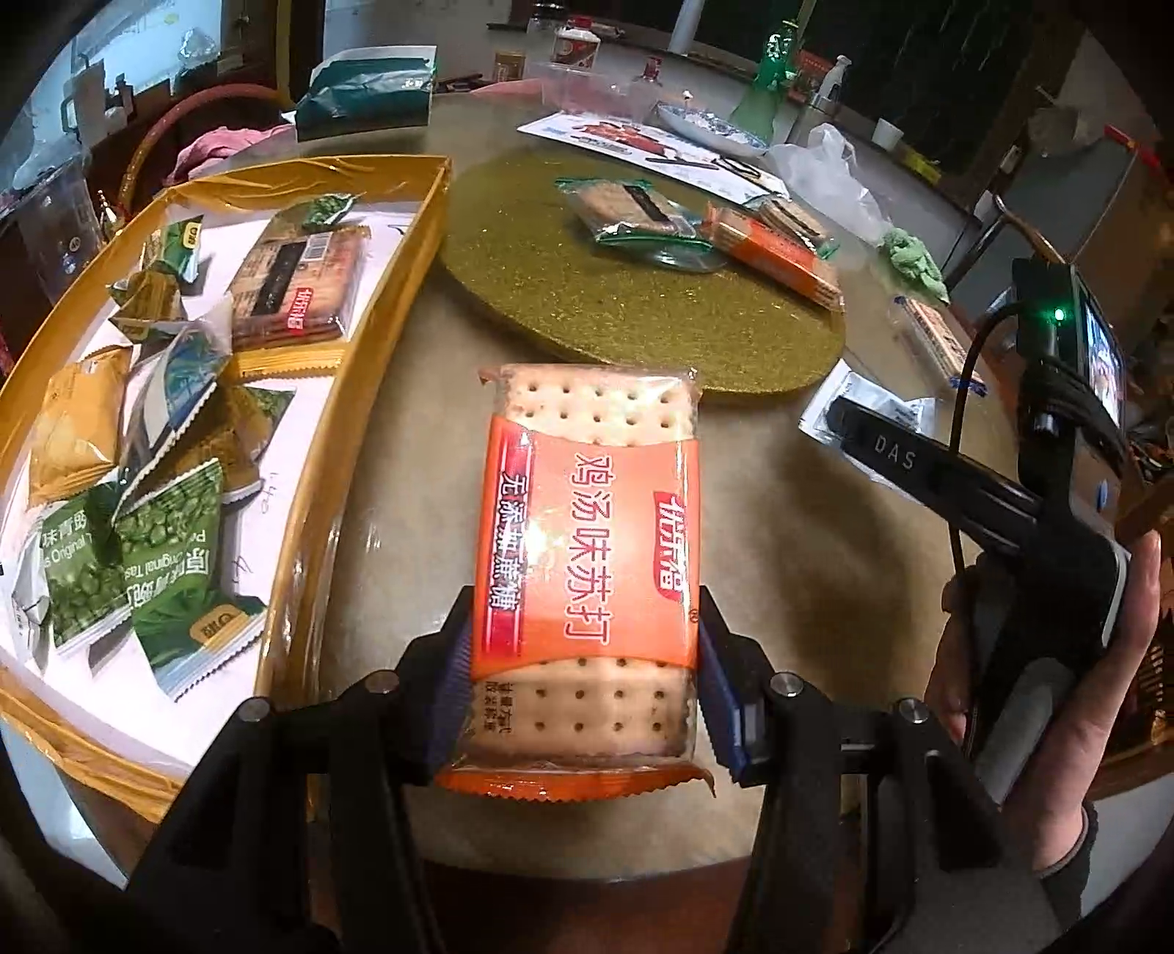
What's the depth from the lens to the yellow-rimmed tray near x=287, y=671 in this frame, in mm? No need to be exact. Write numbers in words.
Eighty-two millimetres.
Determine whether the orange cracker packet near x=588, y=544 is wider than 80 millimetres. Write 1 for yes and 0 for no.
0
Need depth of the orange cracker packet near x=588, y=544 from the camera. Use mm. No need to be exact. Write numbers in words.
One hundred six millimetres.
